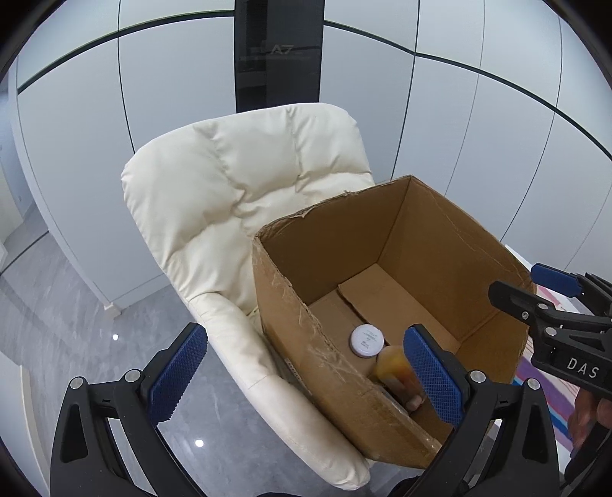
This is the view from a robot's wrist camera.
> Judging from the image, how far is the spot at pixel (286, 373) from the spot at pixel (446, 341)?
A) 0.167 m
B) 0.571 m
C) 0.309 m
C)
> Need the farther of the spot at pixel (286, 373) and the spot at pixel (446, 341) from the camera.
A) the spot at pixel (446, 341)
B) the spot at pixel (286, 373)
A)
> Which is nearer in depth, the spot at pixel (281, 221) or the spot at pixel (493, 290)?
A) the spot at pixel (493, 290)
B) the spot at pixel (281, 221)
A)
